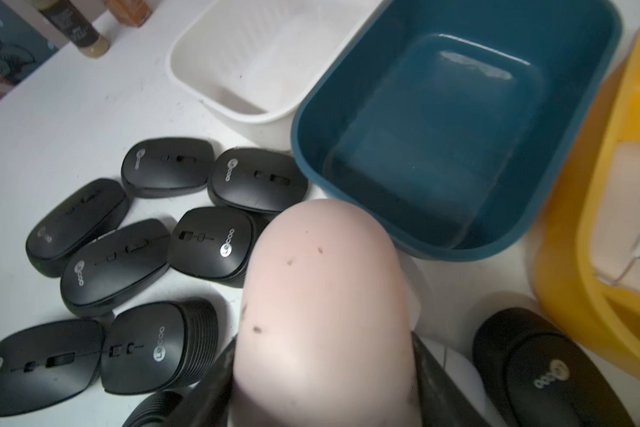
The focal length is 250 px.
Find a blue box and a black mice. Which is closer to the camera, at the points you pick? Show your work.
Blue box: pixel (453, 129), depth ≈ 23.3 cm
Black mice: pixel (212, 240), depth ≈ 19.9 cm
Depths: 19.9 < 23.3
Closer: black mice
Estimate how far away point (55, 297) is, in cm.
23.6
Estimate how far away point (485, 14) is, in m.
0.239
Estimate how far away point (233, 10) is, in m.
0.273
